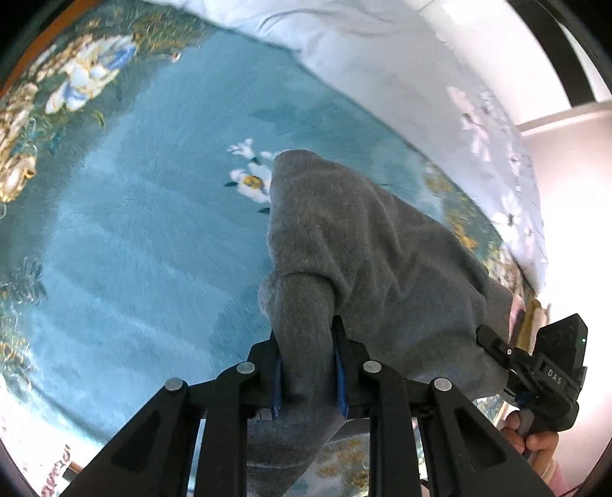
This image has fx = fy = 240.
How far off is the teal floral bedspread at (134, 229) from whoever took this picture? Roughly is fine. 21 centimeters
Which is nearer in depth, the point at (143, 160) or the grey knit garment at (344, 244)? the grey knit garment at (344, 244)
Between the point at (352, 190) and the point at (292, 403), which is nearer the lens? the point at (292, 403)
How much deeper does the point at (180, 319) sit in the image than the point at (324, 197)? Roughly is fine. 9 centimeters
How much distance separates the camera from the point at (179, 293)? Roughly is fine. 23 centimeters
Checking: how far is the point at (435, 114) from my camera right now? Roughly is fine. 35 centimeters
